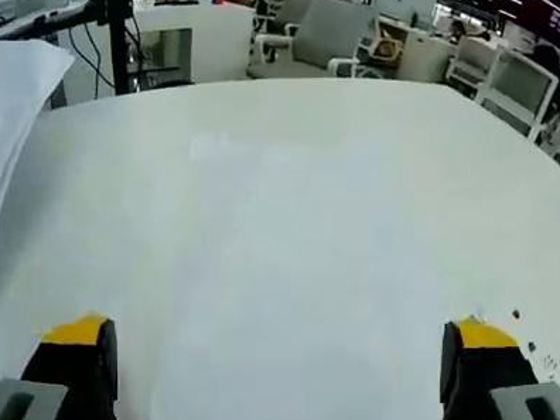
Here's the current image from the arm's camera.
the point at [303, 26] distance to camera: 165.8 centimetres.
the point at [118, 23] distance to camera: 46.8 centimetres.
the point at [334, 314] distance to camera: 17.4 centimetres.
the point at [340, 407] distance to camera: 13.0 centimetres.
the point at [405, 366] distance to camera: 15.0 centimetres.
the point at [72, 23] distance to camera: 37.3 centimetres.
